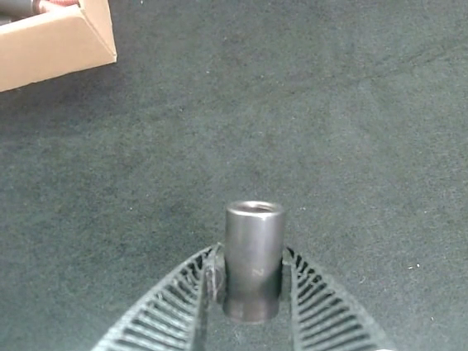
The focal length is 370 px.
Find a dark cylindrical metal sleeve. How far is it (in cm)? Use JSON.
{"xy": [255, 235], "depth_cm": 11.6}
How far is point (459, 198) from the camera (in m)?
0.192
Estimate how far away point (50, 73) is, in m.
0.226
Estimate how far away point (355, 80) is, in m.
0.216
